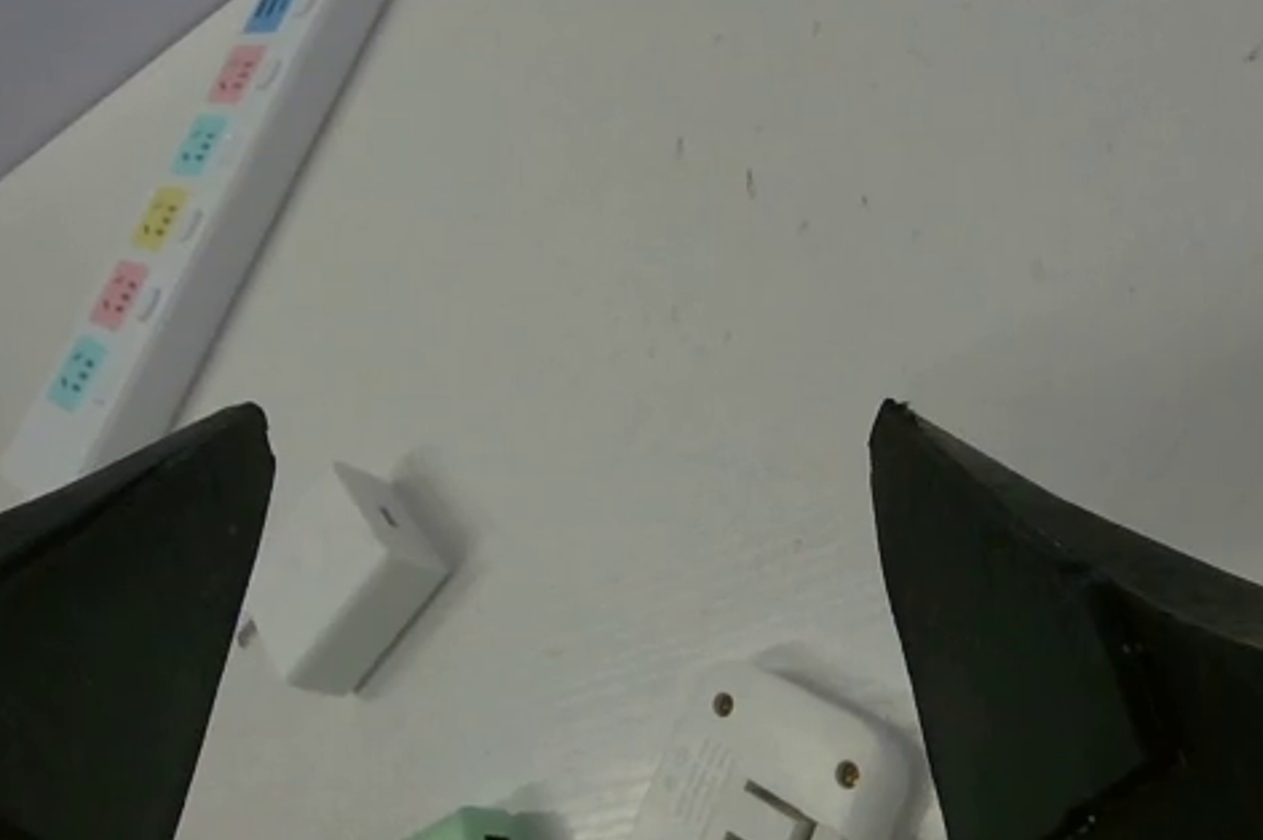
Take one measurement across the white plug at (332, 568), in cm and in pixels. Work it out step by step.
True size: about 6.4 cm
Opposite edges: (266, 650), (395, 492)
Size in pixels = sqrt((395 - 266)^2 + (650 - 492)^2) = 204 px
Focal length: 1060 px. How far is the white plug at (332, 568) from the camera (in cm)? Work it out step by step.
Distance = focal length * true size / size in pixels = 1060 * 6.4 / 204 = 33.3 cm
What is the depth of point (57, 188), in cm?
66.2
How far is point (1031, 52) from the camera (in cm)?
30.3
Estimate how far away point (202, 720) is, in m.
0.13
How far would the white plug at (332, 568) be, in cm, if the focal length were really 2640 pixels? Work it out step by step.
Distance = focal length * true size / size in pixels = 2640 * 6.4 / 204 = 82.8 cm
